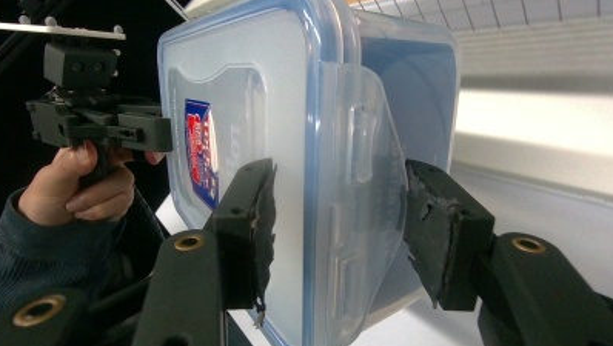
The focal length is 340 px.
**Distance between point column 284, row 74 and point column 319, row 5 please
A. 21 millimeters
B. 10 millimeters**
A

**Point column 373, row 214 vs point column 428, row 156, which is nearer the lens?
A. point column 373, row 214
B. point column 428, row 156**
A

**Range to point column 304, row 214?
A. 174 millimeters
B. 89 millimeters**
B

